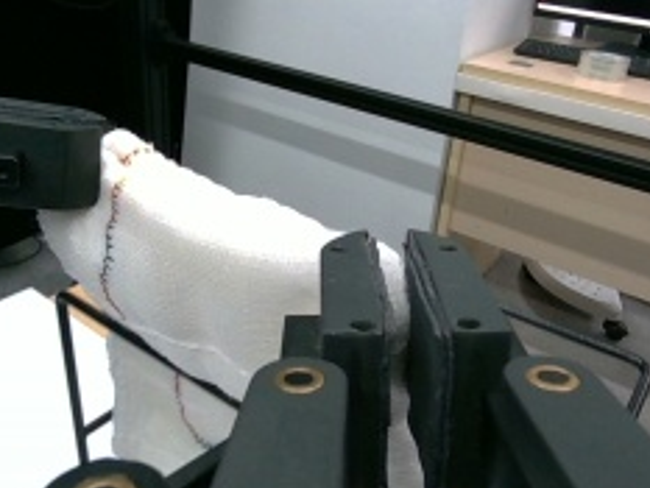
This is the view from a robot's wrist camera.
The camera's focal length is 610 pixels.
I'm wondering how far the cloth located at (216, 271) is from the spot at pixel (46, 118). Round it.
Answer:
0.07 meters.
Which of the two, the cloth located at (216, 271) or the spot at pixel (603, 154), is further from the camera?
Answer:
The spot at pixel (603, 154).
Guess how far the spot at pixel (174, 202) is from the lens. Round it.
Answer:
0.16 meters.
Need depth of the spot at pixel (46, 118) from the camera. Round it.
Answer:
0.17 meters.
